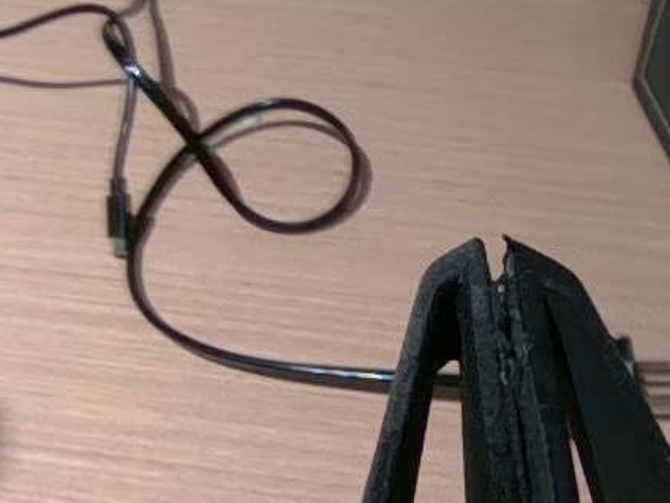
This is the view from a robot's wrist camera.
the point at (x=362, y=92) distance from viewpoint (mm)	427
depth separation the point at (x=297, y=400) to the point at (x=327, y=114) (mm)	90
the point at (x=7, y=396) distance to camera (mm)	330
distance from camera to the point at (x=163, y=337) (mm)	343
